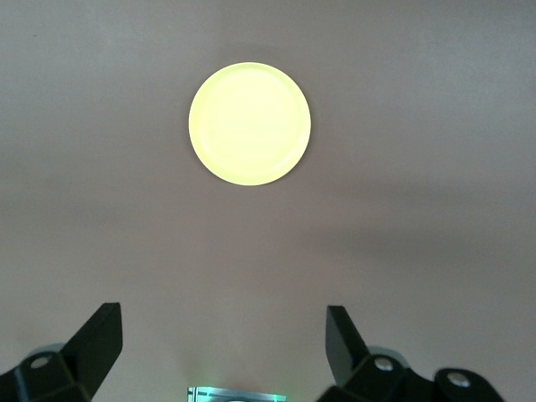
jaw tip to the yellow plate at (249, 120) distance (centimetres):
41.3
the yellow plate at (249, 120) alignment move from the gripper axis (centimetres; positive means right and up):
(1.3, 11.9)
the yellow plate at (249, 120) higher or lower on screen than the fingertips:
higher
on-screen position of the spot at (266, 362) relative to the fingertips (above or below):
below
